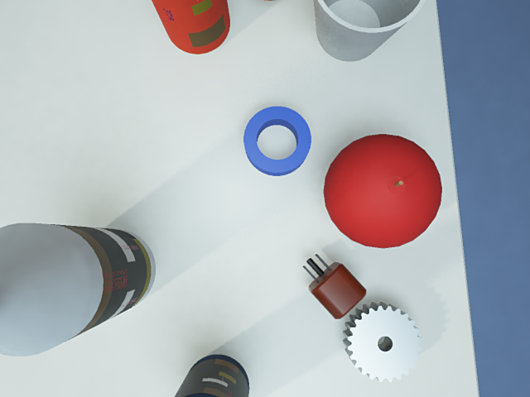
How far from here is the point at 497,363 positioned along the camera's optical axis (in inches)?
40.89

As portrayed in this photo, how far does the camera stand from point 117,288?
0.873ft

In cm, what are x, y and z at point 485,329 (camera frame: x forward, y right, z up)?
(104.5, 50.6, -30.1)

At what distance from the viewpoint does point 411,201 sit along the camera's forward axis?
0.29 metres

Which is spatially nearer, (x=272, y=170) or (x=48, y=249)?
(x=48, y=249)

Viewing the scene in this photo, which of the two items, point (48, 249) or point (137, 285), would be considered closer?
point (48, 249)

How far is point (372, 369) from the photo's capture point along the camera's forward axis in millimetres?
331

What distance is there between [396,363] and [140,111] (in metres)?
0.28

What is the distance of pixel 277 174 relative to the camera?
1.182 ft

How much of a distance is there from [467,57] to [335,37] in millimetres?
921

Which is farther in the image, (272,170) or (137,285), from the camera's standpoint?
(272,170)

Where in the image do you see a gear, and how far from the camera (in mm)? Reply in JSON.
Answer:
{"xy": [390, 349], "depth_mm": 333}

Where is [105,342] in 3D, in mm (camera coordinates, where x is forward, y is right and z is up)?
(355, -124, -113)

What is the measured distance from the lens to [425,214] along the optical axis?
298mm

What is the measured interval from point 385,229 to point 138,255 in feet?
0.56

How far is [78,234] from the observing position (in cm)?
24.4

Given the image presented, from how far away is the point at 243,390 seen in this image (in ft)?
1.02

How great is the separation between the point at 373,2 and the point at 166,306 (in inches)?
11.62
